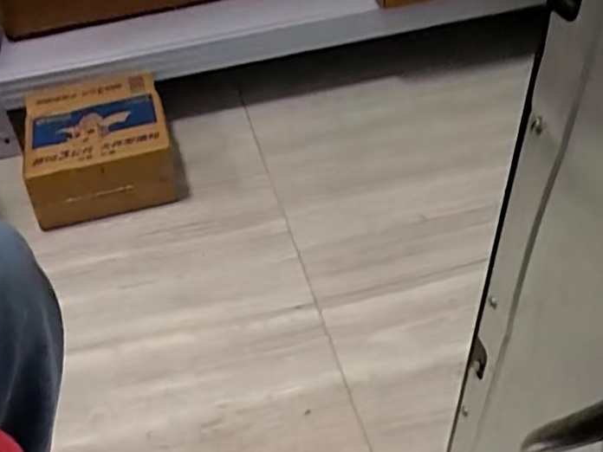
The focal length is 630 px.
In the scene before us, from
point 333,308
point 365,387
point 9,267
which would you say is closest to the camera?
point 9,267

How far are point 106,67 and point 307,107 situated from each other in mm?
329

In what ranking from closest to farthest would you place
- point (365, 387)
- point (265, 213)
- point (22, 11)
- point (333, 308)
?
1. point (365, 387)
2. point (333, 308)
3. point (265, 213)
4. point (22, 11)

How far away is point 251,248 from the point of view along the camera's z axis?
2.771 feet

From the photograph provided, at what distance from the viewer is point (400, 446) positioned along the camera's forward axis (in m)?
0.623

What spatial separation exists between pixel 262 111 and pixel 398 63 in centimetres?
24.5

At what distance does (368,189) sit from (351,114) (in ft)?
0.679

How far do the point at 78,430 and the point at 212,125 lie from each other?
0.563m

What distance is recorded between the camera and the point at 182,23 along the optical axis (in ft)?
3.442

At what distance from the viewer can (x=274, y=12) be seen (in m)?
0.995

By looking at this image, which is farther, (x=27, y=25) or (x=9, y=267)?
(x=27, y=25)

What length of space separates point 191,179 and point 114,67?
0.232 meters

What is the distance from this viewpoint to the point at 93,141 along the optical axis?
869 millimetres

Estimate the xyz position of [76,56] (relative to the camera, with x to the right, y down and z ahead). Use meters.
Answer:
(-0.379, -0.286, 1.050)

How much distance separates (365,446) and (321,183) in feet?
1.313

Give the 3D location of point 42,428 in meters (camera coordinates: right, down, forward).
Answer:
(-0.163, 0.128, 0.391)

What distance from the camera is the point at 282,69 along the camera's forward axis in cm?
108.1

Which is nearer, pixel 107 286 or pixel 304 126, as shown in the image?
pixel 107 286

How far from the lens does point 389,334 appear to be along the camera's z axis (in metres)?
0.718

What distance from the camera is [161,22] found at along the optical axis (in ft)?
3.460

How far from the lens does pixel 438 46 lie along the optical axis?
3.562 feet

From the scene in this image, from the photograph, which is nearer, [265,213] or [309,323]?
[309,323]

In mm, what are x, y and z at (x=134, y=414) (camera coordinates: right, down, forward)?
(-177, 200, 665)
